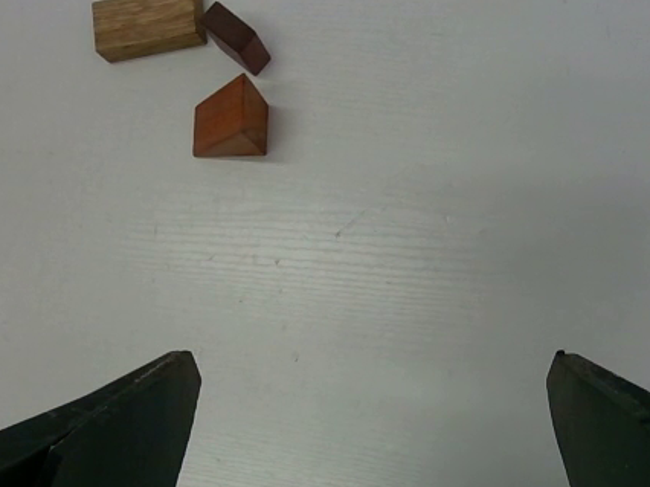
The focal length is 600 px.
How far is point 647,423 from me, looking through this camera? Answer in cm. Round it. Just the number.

9

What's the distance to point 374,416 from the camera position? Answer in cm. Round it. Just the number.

30

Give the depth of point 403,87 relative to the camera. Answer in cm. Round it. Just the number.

32

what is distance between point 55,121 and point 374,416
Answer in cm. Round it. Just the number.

24

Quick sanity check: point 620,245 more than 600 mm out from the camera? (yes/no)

No

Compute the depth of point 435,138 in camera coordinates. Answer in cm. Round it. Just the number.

32

